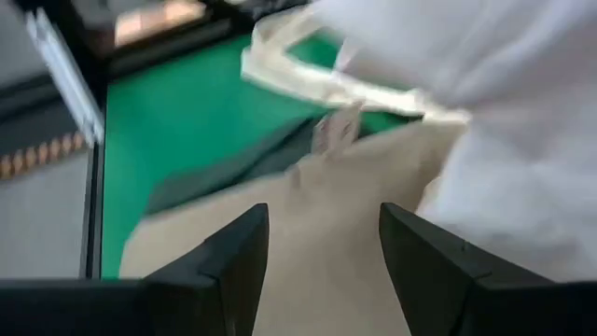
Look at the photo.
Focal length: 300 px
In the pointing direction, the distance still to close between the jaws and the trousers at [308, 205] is 9 centimetres.
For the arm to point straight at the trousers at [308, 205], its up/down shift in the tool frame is 4 centimetres down.
